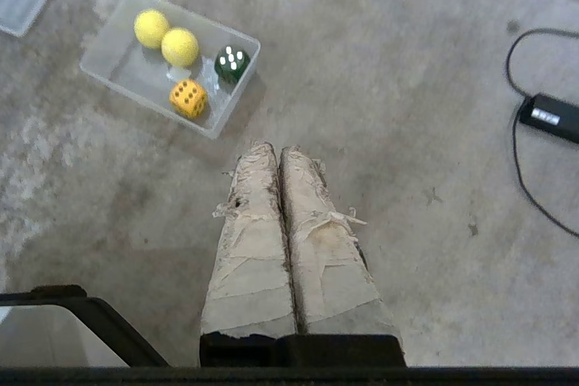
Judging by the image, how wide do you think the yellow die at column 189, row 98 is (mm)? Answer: 67 millimetres
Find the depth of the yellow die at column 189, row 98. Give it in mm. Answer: 635 millimetres
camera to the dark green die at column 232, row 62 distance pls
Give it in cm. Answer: 64.0 centimetres
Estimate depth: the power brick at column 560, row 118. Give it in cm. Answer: 62.0 centimetres
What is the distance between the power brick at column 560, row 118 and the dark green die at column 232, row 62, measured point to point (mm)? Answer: 566 millimetres
